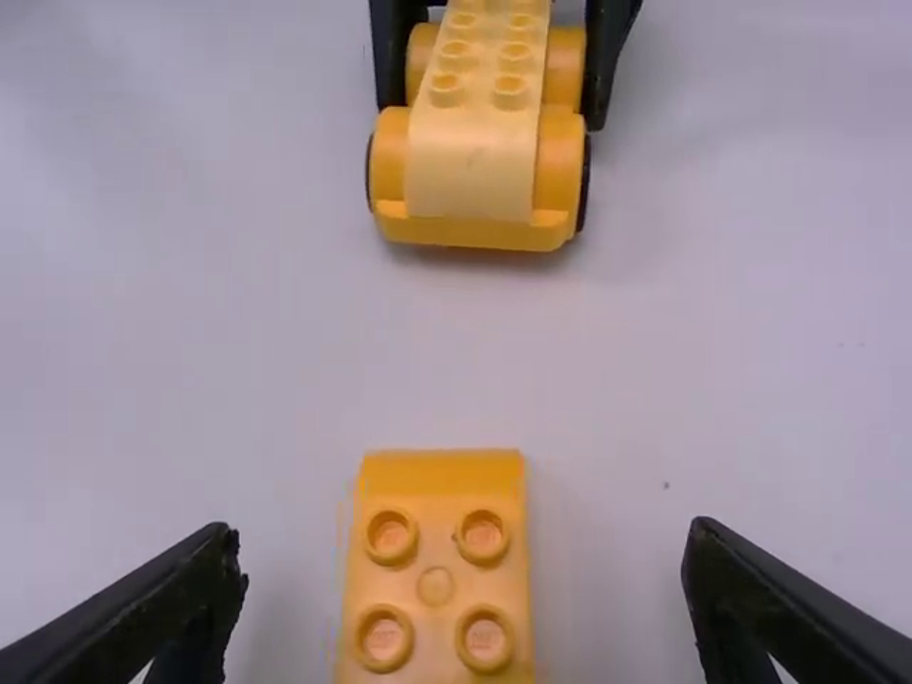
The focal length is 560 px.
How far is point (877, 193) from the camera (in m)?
0.170
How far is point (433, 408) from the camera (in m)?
0.138
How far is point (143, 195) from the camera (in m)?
0.192
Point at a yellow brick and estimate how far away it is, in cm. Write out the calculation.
Position in the image: (435, 587)
Opposite edges: (346, 567), (527, 567)
Size in the image = 527 - 346 = 181 px
Physical size ≈ 3.1 cm
Depth = focal length · physical size / size in the image = 560 · 3.1 / 181 = 9.6 cm
